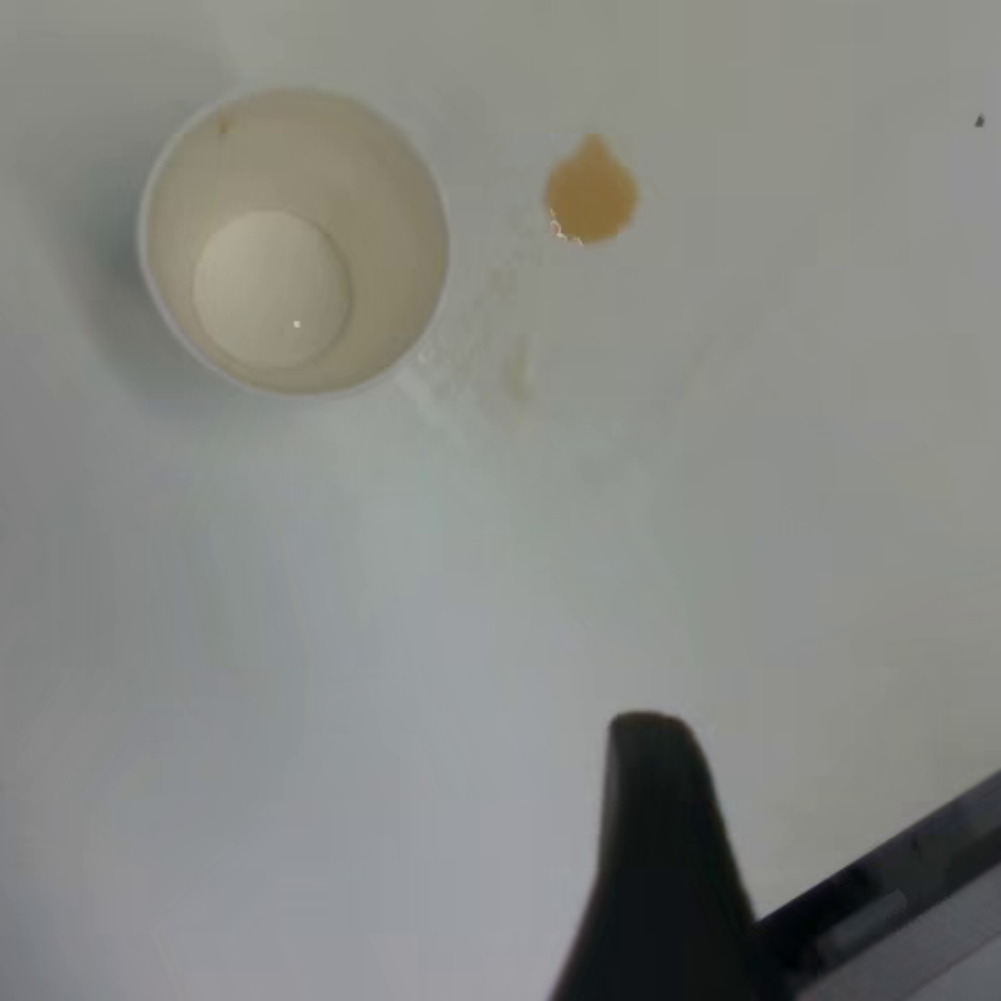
Prompt: For a two-finger grasp, how wide is the tea stain at pixel (591,186) (centimeters)? Round it. Don't use digits.
Response: Four centimetres.

Prompt: distance from camera to the tea stain at pixel (591,186) (centimeters)? Round it. Don't use digits.
Response: Fifty-one centimetres.

